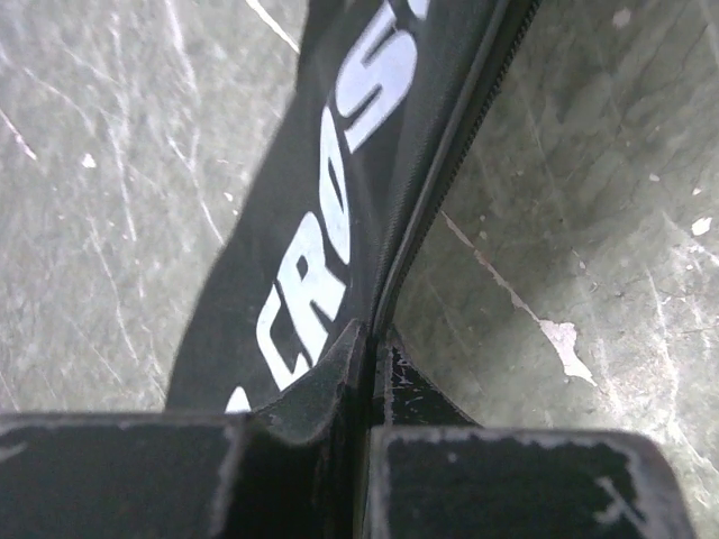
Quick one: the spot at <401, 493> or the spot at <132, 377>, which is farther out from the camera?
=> the spot at <132, 377>
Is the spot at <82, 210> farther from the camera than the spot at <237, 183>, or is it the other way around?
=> the spot at <82, 210>
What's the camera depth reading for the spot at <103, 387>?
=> ~43.8 cm
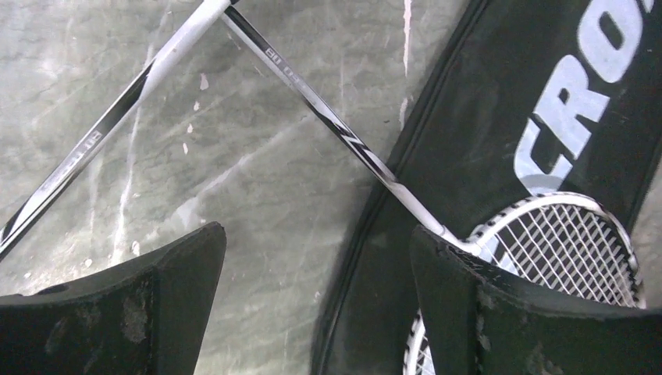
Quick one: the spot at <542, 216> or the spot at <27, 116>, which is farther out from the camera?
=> the spot at <542, 216>
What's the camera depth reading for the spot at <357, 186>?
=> ~18.3 cm
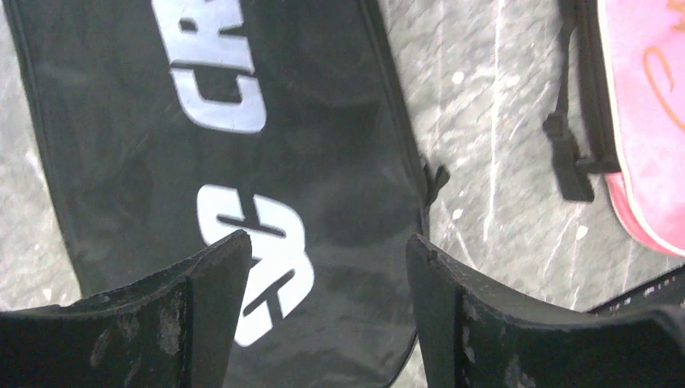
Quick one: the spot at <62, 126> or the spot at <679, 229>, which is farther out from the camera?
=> the spot at <679, 229>
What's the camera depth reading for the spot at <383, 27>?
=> ~21.5 cm
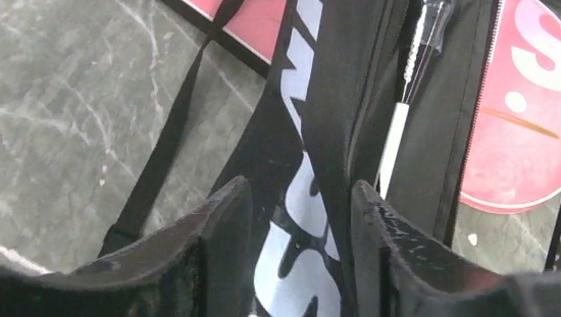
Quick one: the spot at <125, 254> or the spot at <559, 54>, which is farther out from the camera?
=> the spot at <559, 54>
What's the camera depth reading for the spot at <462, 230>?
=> ~37.4 cm
